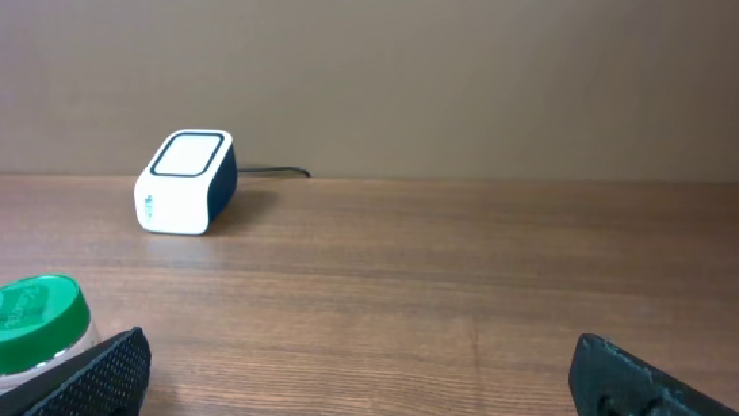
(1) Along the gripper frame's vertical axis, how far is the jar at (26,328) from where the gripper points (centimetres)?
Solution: Down: 10.5 centimetres
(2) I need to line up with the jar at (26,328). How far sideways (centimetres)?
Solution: Left: 19.3 centimetres
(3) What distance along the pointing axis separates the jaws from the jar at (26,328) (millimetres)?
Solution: 122 millimetres
